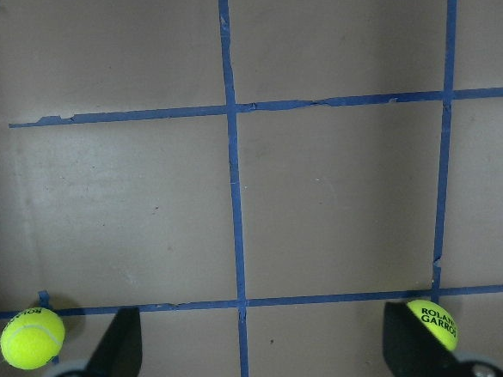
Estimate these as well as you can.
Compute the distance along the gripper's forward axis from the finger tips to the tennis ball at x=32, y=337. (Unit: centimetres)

27

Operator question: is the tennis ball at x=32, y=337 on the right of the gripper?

No.

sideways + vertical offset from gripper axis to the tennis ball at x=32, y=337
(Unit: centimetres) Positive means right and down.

-23, 15

